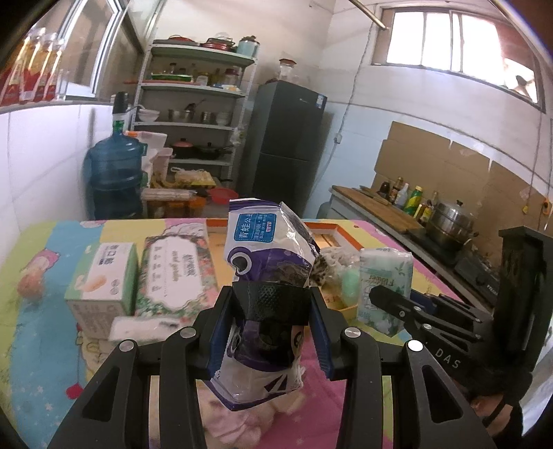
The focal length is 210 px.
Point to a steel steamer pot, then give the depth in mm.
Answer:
[449, 223], 789 mm

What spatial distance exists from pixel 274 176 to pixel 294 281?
2.054m

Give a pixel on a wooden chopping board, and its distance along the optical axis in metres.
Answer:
(377, 207), 1.178 metres

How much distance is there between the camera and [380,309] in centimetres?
16.8

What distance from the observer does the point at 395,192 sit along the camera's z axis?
1423 mm

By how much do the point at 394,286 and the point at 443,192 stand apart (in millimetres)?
1466

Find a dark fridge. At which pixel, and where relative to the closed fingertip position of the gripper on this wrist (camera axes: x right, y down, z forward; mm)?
(289,149), offset (160, -887, 1838)

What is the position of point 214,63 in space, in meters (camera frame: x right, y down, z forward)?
(-0.597, -1.773, 1.601)

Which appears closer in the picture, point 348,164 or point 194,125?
point 194,125

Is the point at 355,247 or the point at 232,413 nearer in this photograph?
the point at 232,413

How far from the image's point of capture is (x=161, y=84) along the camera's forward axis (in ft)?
4.194

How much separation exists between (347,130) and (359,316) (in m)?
2.118

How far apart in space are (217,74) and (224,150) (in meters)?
0.879

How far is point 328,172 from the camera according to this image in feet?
7.058

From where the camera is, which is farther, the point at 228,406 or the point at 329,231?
the point at 329,231

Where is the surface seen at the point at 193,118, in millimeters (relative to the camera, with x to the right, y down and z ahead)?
(-808, -1185, 1819)

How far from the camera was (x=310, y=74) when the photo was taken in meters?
2.094

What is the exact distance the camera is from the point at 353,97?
170.2cm

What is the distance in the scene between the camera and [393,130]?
55.19 inches

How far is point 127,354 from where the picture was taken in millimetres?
54
